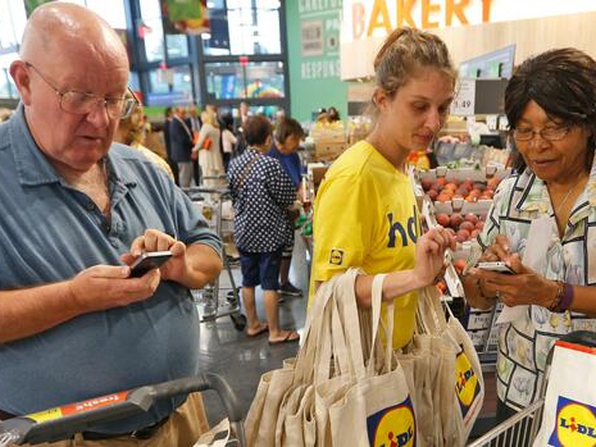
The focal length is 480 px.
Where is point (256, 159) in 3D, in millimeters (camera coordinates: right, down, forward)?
(-364, -569, 4286)

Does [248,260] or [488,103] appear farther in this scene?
[248,260]

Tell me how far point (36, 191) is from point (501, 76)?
354 centimetres

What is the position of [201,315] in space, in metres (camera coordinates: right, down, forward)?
(-0.93, 0.89, 4.67)

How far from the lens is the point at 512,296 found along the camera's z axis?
136cm

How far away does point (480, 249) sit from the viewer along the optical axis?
5.48 feet

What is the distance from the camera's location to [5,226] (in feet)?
3.79

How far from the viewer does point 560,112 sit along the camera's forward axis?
4.33 feet

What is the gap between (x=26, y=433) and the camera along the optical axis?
909 mm

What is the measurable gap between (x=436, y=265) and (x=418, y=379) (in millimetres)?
398

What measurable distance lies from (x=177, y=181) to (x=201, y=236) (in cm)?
1068

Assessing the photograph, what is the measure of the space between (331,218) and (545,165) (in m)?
0.65

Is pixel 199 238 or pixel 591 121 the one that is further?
pixel 199 238

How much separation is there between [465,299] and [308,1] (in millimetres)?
17715

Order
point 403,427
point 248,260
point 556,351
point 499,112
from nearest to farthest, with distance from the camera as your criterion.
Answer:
point 556,351, point 403,427, point 499,112, point 248,260

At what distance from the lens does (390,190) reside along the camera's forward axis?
1488 mm

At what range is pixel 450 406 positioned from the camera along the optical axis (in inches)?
57.8

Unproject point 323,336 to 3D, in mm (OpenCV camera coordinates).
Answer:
(71, 310, 1325)

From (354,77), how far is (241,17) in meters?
8.05

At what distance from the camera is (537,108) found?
4.43ft

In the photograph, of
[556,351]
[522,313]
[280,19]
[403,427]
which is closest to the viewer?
[556,351]

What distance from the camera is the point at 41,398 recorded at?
46.7 inches

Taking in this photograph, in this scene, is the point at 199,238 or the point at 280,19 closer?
the point at 199,238
